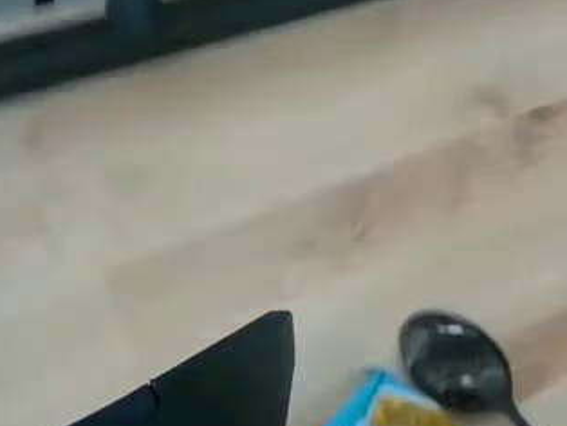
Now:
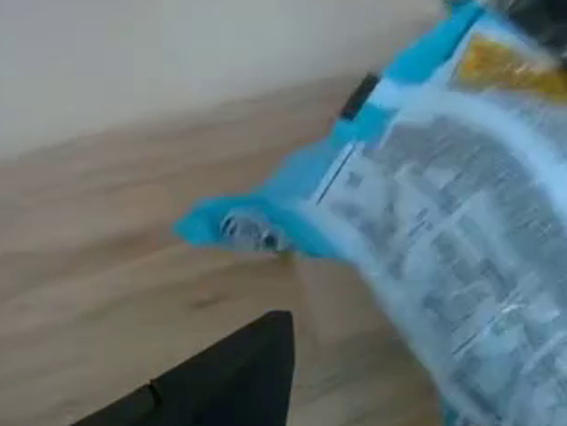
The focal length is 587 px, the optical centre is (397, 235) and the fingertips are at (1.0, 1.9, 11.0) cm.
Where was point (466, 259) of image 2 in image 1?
out of view
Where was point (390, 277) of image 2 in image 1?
out of view
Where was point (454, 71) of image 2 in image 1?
[367, 423]
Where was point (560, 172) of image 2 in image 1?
out of view
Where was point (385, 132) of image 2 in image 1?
out of view
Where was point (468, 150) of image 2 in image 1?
out of view
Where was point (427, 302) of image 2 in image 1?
out of view
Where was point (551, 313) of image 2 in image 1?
out of view
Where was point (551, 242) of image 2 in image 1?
out of view
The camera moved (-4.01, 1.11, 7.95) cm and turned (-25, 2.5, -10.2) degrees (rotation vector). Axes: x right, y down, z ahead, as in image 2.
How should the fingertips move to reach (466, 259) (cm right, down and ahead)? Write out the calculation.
Match in image 1: out of view, so can't triangulate
Estimated depth ≈ 14.0 cm
Right of the camera = (x - centre x) × depth / focal length = (466 - 397) × 14.0 / 587 = 1.6 cm
Down from the camera = (y - centre y) × depth / focal length = (259 - 235) × 14.0 / 587 = 0.6 cm
Offset = (right, down, depth) - fingertips = (1.6, 0.6, 14.0) - (1.0, 1.9, 11.0) = (0.6, -1.3, 3.0) cm
Between the fingers? no
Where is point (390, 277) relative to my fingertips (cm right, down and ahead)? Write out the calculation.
Match in image 1: out of view, so can't triangulate
Estimated depth ≈ 14.1 cm
Right of the camera = (x - centre x) × depth / focal length = (390 - 397) × 14.1 / 587 = -0.2 cm
Down from the camera = (y - centre y) × depth / focal length = (277 - 235) × 14.1 / 587 = 1.0 cm
Offset = (right, down, depth) - fingertips = (-0.2, 1.0, 14.1) - (1.0, 1.9, 11.0) = (-1.2, -0.9, 3.1) cm
Between the fingers? no
